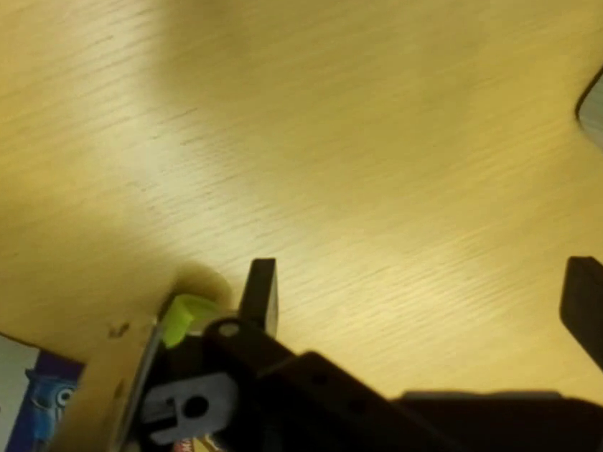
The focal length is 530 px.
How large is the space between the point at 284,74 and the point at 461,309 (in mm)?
207

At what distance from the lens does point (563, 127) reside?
0.322 m

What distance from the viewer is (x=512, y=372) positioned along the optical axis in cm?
40.6

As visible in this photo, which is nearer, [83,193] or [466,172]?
[83,193]

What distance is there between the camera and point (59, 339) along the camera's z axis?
317 mm

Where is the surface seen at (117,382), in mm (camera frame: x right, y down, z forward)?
(-33, 29, 98)

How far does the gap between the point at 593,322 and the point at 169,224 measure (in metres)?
0.224

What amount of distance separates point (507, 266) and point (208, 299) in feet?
0.668

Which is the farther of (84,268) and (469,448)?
(84,268)

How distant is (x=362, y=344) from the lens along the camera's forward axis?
364 millimetres

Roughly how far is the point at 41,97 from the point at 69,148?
0.027 m

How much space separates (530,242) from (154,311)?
0.823 feet

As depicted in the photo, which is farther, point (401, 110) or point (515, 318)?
point (515, 318)

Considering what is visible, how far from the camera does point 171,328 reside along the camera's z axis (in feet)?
0.956

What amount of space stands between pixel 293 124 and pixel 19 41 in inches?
5.30

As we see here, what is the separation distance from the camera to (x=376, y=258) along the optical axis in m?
0.336

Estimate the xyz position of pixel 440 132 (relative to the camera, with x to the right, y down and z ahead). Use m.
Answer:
(0.082, -0.056, 0.307)

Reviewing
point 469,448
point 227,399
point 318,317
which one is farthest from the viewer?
point 318,317

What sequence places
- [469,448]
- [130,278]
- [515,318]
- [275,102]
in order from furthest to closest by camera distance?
[515,318] > [130,278] > [275,102] > [469,448]

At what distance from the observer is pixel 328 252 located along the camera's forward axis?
1.075ft

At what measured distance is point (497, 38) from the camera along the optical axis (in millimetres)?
290

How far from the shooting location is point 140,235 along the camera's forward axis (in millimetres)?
300

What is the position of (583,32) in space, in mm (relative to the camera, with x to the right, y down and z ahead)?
(165, -113, 298)
